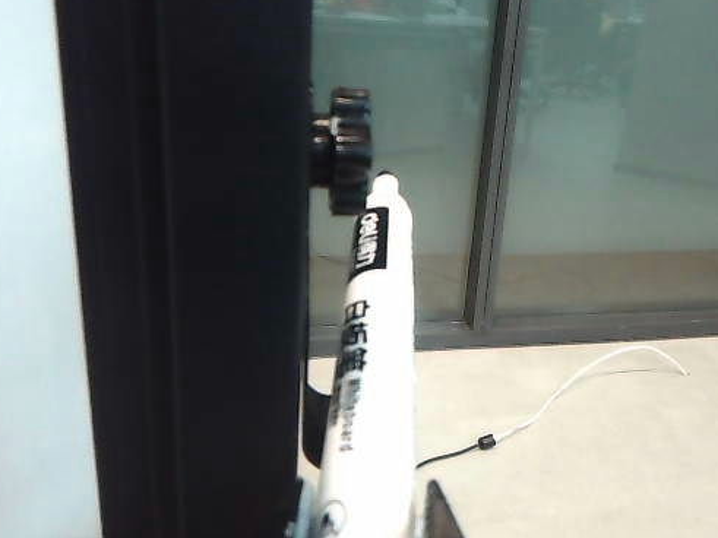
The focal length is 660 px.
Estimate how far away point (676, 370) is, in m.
1.838
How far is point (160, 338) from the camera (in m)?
0.111
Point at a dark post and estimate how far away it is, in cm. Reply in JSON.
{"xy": [189, 237], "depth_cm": 10.2}
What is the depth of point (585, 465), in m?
1.442
